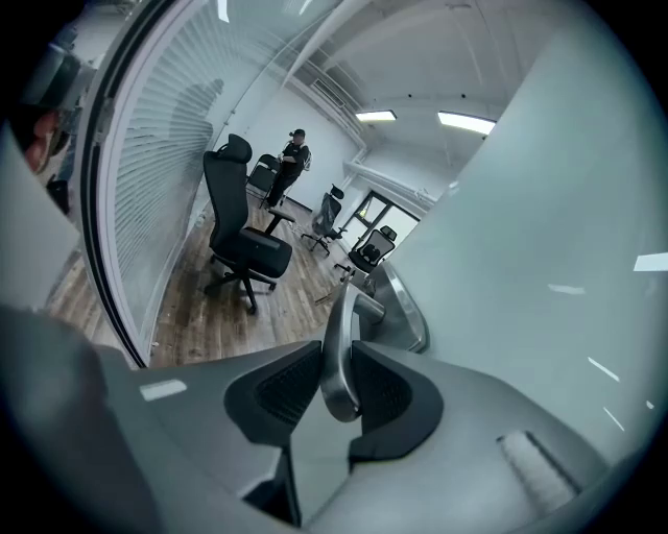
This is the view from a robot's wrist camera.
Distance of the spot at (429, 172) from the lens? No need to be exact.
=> 2.5 m.
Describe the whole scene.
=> The view looks into an office-like room with white walls, a wood-look floor and black chairs. A person in dark clothes and a cap stands toward the back. A metal handle is in front of the gripper, and there is a glass panel with blinds on the left.
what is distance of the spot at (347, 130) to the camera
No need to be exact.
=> 3.0 m.
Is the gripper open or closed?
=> The gripper is closed around a metal handle.
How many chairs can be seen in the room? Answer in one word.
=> Four
